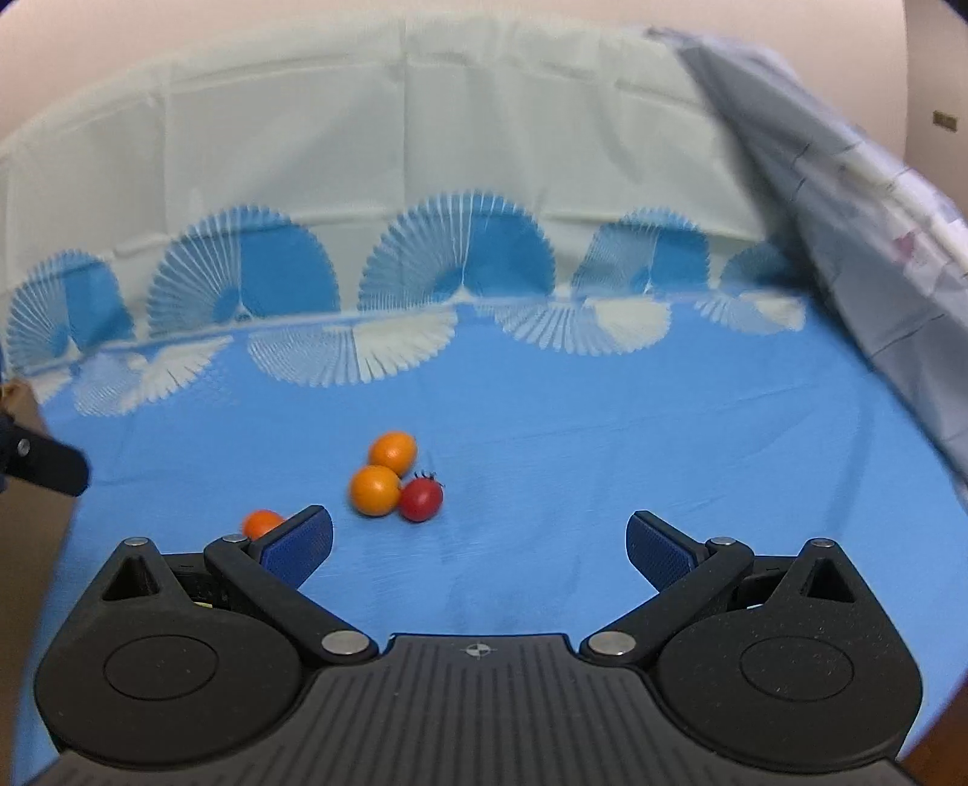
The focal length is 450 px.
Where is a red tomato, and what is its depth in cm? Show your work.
Location: (421, 497)
Edge pixels: (402, 515), (439, 483)
Apparent size = sqrt((439 - 402)^2 + (515 - 483)^2) = 49 px
Real size ≈ 3.5 cm
Distance from the camera = focal length * real size / apparent size = 450 * 3.5 / 49 = 32.1 cm
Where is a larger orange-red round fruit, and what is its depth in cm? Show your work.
Location: (374, 487)
Edge pixels: (348, 490), (400, 490)
Apparent size = 400 - 348 = 52 px
Real size ≈ 3.8 cm
Distance from the camera = focal length * real size / apparent size = 450 * 3.8 / 52 = 32.9 cm
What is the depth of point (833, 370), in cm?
47.2
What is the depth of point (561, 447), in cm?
37.5
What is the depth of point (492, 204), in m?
0.544
